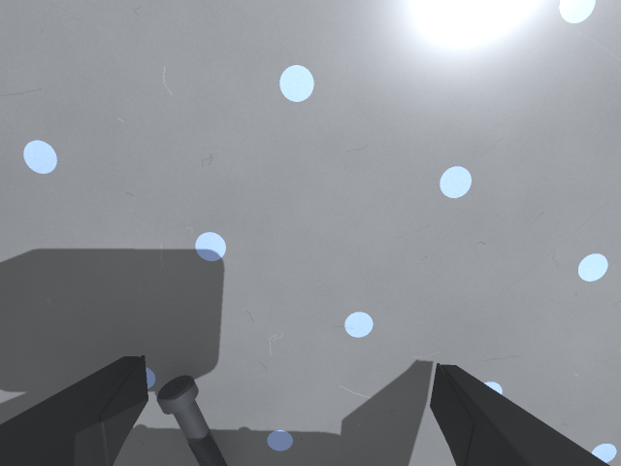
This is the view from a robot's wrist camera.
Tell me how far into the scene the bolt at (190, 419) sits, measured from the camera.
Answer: 11.4 centimeters
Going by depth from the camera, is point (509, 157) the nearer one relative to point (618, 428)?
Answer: Yes
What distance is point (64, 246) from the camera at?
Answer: 10.8 centimeters
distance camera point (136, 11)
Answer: 9.2 centimeters
